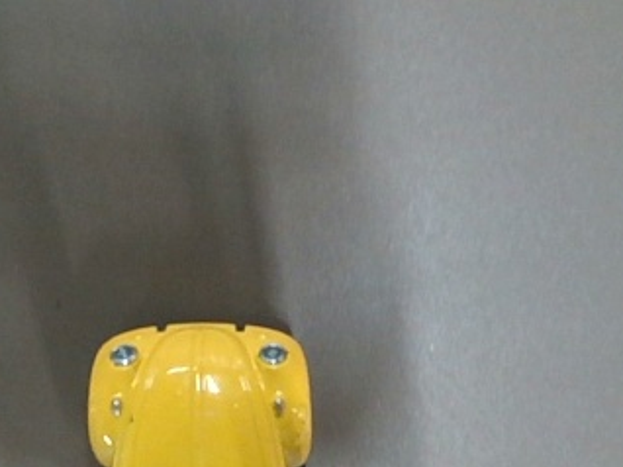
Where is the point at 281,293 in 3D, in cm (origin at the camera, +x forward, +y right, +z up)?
(16.7, -0.7, -1.3)

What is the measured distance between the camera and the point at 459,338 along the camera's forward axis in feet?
0.56

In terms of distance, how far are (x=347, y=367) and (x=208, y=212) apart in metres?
0.05

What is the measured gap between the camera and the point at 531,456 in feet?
0.57

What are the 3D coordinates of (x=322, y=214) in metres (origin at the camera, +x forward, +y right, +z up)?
(0.166, 0.002, 0.004)

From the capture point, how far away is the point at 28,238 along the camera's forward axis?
0.16 m

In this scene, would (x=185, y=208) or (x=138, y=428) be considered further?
(x=185, y=208)

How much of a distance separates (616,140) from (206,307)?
9.6 cm

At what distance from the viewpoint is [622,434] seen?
0.579 feet

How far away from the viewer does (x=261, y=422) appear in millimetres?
137

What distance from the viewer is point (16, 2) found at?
156 mm

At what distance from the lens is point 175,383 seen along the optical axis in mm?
136

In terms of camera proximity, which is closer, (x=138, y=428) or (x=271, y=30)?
(x=138, y=428)

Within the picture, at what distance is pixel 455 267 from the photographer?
17.0 centimetres

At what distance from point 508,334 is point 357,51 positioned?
7.0 cm

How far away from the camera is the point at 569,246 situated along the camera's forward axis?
0.17m

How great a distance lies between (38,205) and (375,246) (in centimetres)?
7.4

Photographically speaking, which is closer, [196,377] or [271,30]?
[196,377]

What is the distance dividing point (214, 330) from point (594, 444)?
9.4 centimetres

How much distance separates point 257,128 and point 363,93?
24mm

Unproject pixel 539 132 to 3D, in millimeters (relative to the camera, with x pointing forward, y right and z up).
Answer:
(168, 49, 21)
